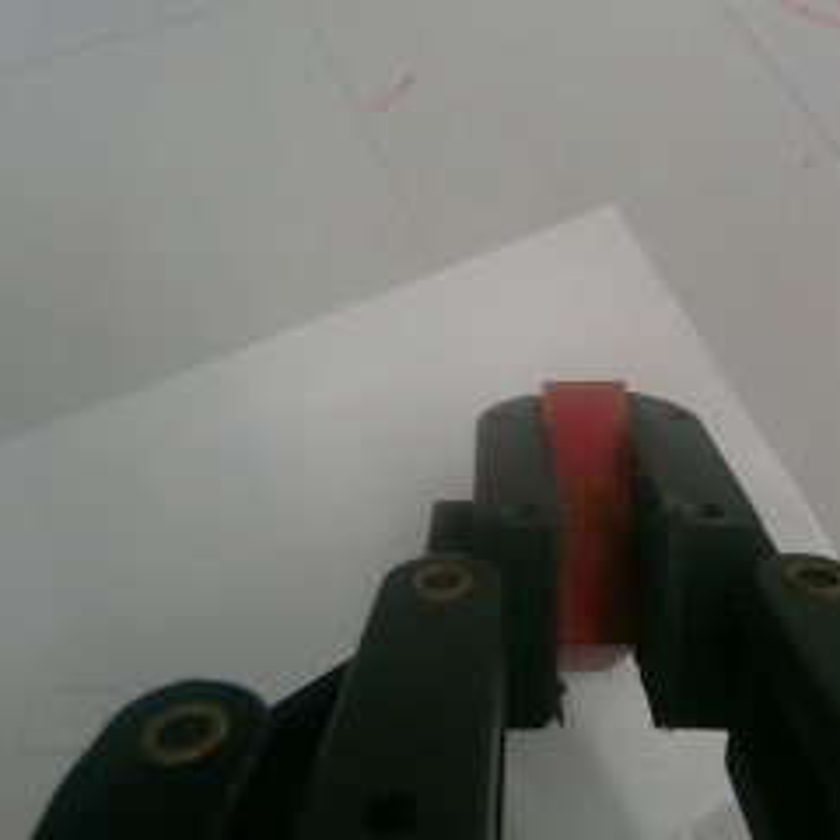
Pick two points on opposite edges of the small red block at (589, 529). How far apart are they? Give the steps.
Real size ≈ 3.9 cm
Edges: (585, 381), (594, 665)
Size in the image = √((594 − 585)² + (665 − 381)²) = 284 px
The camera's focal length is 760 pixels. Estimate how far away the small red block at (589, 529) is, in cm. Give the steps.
Distance from the camera = focal length × real size ÷ size in the image = 760 × 3.9 ÷ 284 = 10.4 cm
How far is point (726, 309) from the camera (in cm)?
14.9
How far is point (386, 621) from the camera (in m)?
0.066
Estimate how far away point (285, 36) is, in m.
0.172
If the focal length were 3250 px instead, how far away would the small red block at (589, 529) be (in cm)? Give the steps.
Distance from the camera = focal length × real size ÷ size in the image = 3250 × 3.9 ÷ 284 = 44.6 cm
